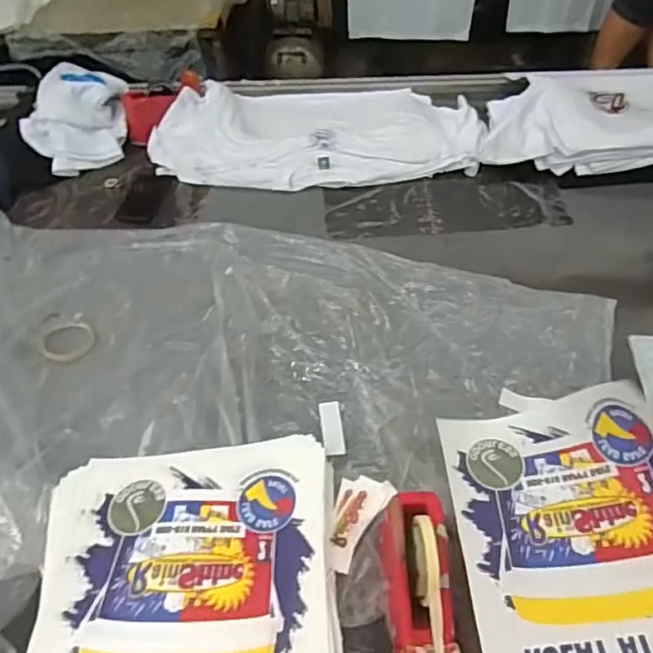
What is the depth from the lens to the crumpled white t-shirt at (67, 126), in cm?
139.4
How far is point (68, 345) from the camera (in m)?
0.970
